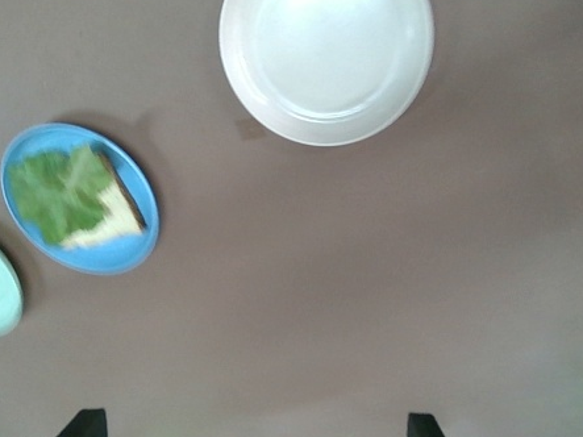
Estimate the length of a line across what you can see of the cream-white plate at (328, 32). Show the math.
True span: about 20.0 cm
Edge pixels: (220, 34), (433, 34)
Span in the image = 433 - 220 = 213 px
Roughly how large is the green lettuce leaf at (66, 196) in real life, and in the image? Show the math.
True span: about 10.1 cm
Edge pixels: (45, 151), (81, 229)
Span in the image = sqrt((81 - 45)^2 + (229 - 151)^2) = 86 px
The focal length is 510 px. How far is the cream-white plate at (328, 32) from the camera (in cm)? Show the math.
Depth = focal length * true span / span in the image = 510 * 20.0 / 213 = 47.9 cm
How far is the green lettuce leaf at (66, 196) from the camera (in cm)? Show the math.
Depth = focal length * true span / span in the image = 510 * 10.1 / 86 = 59.9 cm
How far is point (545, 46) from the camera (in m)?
0.470
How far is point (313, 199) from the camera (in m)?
0.590
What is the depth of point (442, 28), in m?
0.477
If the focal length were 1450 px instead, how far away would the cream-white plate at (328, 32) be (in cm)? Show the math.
Depth = focal length * true span / span in the image = 1450 * 20.0 / 213 = 136.2 cm
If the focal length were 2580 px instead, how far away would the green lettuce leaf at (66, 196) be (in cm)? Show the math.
Depth = focal length * true span / span in the image = 2580 * 10.1 / 86 = 303.0 cm
